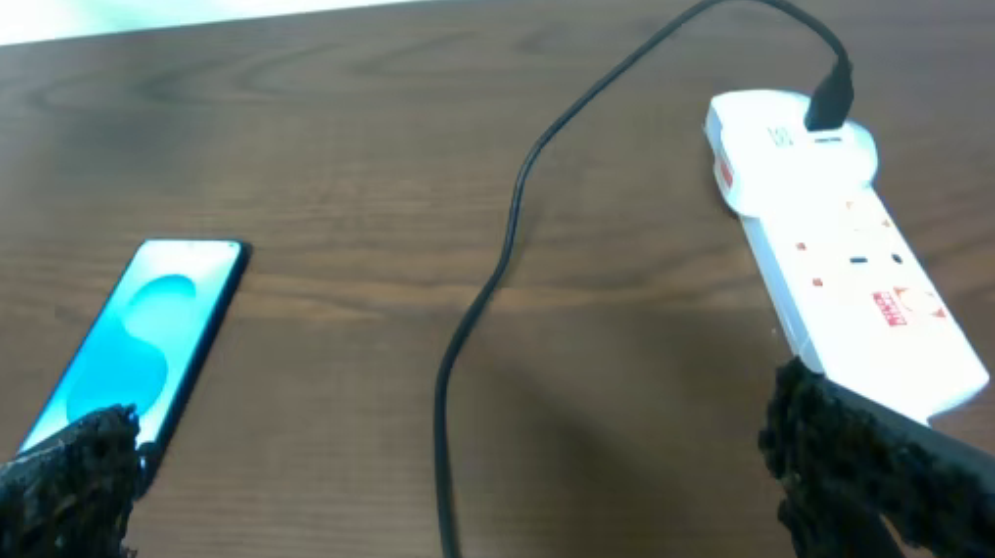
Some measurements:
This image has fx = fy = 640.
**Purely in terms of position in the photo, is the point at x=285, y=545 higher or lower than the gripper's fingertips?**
Lower.

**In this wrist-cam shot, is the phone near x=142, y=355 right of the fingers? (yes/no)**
no

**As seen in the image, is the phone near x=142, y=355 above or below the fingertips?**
Above.

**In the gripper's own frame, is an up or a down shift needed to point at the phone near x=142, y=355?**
Down.

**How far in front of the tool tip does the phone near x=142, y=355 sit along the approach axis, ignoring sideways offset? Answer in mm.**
207 mm forward.

